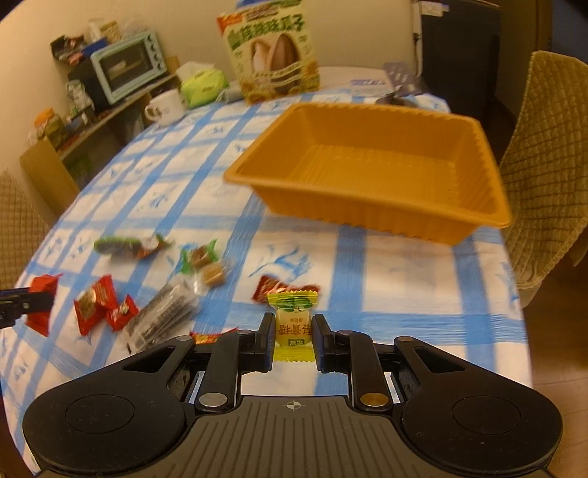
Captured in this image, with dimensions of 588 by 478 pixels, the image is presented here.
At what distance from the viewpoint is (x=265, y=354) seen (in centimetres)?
8.9

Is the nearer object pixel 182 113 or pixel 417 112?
pixel 417 112

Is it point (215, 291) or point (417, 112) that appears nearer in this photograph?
point (215, 291)

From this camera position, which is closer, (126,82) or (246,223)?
(246,223)

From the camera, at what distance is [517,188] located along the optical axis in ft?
2.047

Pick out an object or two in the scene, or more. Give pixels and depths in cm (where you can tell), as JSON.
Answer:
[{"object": "yellow-green wrapped candy", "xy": [293, 324], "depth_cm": 13.5}, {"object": "dark red candy", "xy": [283, 286]}, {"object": "empty orange tray", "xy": [371, 213], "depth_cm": 24.8}]

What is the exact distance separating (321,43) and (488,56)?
2.404 feet

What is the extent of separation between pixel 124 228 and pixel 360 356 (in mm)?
404

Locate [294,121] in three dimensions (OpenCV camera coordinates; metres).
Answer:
(0.001, -0.191, 0.364)

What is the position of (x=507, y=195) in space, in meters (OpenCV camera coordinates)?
(0.695, -0.193, 0.679)

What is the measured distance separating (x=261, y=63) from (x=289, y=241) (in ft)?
1.584

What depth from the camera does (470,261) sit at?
23.0 centimetres

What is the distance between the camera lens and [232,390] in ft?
0.198

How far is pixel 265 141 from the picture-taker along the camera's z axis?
1.025 feet

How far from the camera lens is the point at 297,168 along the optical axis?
0.368 m

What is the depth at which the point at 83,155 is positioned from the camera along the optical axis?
108.5cm

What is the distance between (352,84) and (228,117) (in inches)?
11.52

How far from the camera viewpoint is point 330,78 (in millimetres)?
659
